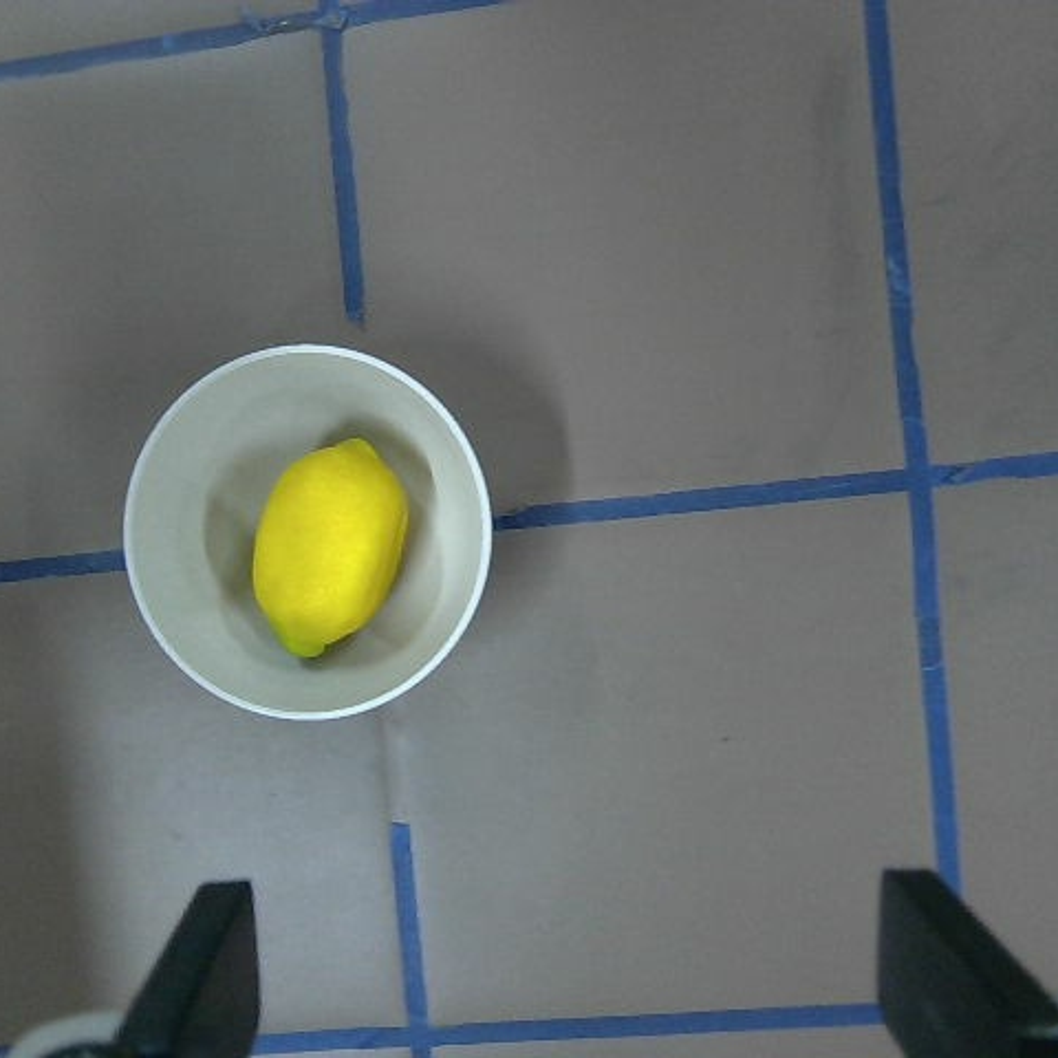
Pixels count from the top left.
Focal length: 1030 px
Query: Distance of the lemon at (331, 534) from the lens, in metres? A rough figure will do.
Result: 0.42 m
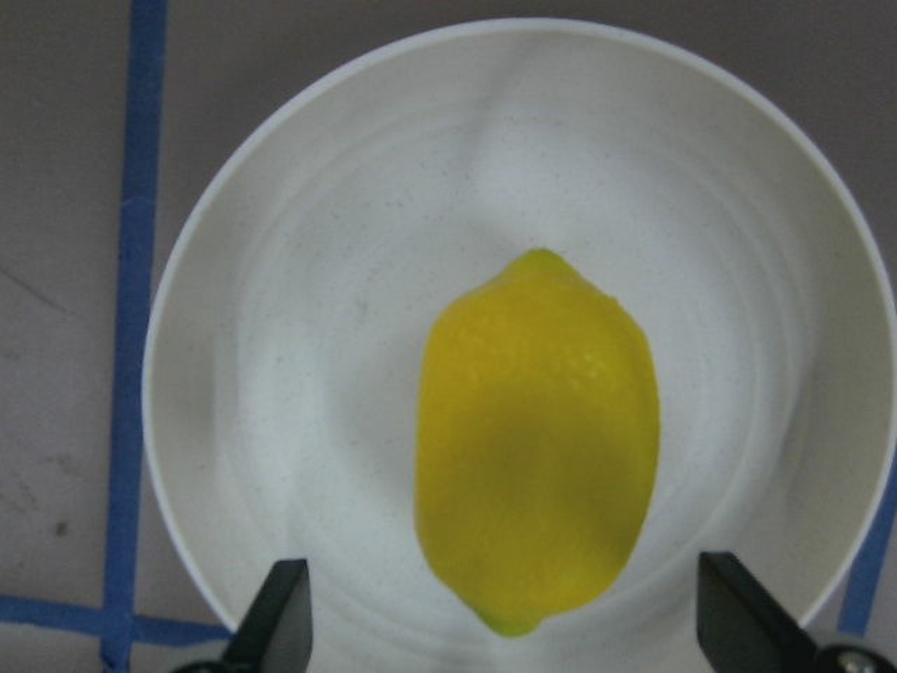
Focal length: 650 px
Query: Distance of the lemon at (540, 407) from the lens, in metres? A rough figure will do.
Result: 0.14 m
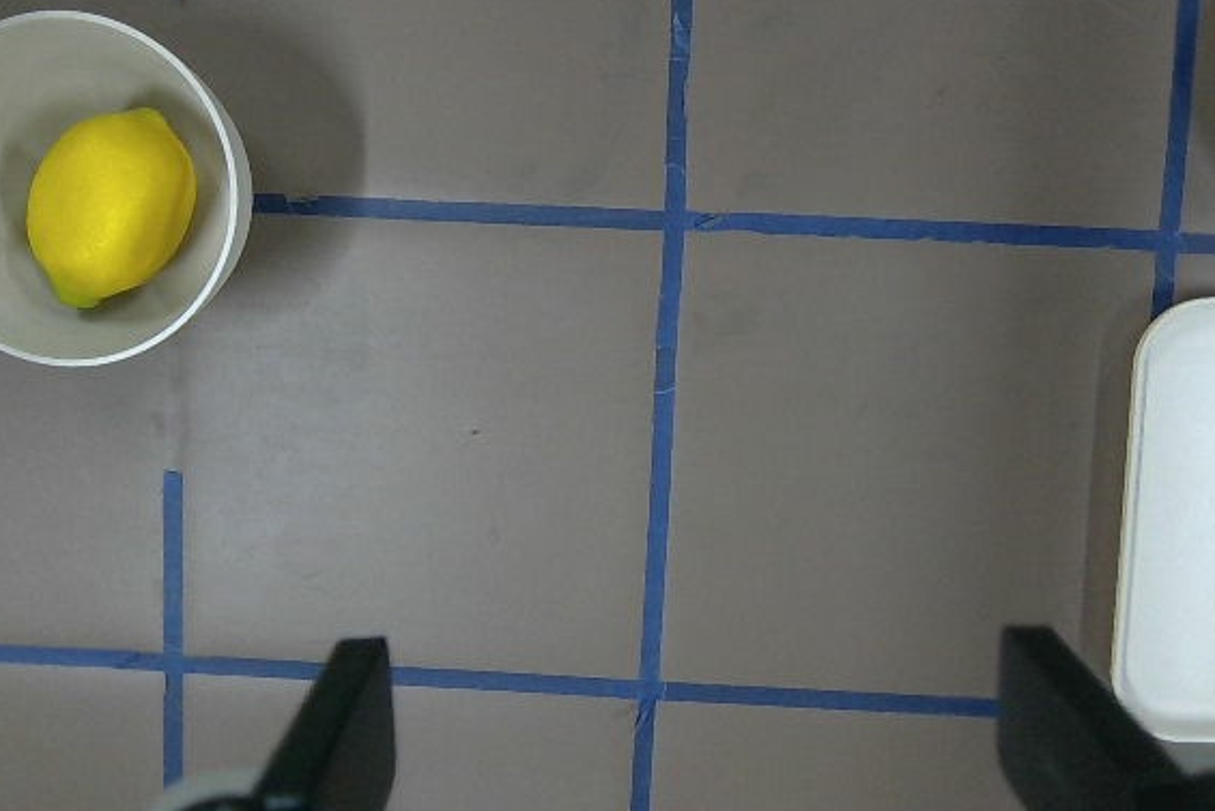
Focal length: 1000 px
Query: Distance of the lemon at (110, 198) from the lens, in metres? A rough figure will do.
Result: 0.44 m
